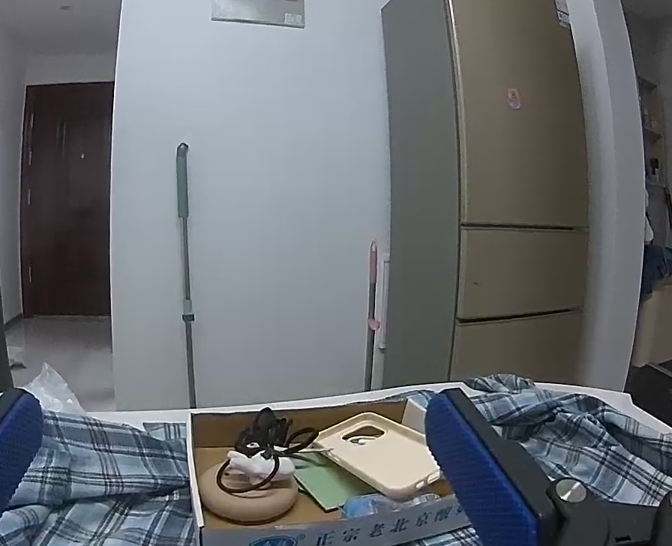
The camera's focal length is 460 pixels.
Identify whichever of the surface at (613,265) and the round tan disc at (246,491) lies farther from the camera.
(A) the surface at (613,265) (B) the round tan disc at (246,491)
A
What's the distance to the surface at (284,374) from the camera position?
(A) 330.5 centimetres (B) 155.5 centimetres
B
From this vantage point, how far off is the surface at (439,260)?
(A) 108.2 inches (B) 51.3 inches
B
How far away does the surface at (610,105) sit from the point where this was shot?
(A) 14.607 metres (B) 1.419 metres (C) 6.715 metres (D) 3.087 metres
B
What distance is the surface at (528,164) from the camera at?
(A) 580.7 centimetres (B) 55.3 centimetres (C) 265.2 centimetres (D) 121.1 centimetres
D
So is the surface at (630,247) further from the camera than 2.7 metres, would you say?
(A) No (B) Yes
A
